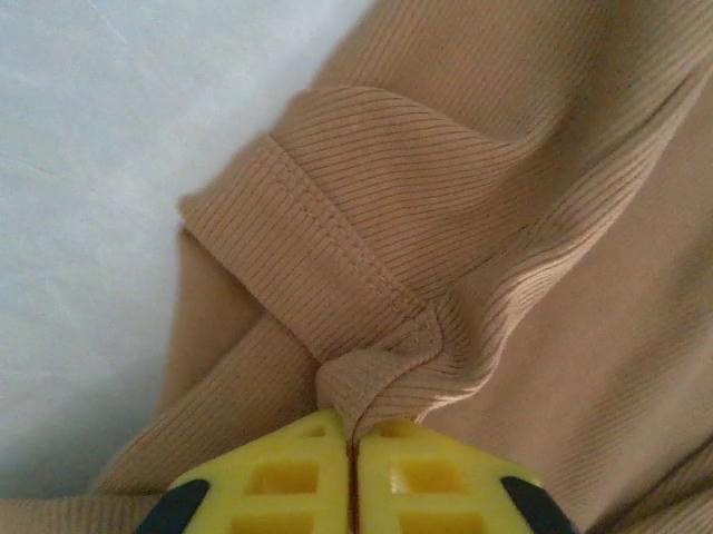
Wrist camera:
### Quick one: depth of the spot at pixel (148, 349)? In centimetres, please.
11.0 cm

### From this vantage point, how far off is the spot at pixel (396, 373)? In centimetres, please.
8.7 cm

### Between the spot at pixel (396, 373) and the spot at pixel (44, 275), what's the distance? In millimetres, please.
87 mm

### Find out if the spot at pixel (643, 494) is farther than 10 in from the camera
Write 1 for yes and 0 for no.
0

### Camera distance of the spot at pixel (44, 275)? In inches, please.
4.1 in

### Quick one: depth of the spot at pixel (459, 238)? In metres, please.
0.108 m

